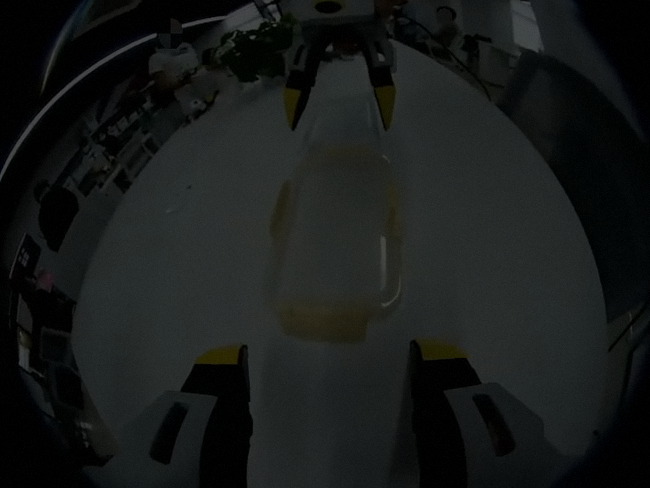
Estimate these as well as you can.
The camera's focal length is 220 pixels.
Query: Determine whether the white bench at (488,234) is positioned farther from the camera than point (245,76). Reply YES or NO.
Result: NO
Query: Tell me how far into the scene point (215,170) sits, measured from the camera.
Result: 32.6 cm
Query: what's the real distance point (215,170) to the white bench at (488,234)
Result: 40.2 cm
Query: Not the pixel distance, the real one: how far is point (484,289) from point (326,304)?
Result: 12.6 cm
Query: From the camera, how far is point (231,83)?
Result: 66.1 cm
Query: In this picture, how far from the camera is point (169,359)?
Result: 16.0 cm
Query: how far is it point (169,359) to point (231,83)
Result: 99.2 cm
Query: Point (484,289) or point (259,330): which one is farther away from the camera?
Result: point (259,330)
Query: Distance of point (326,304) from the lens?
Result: 16.0 cm
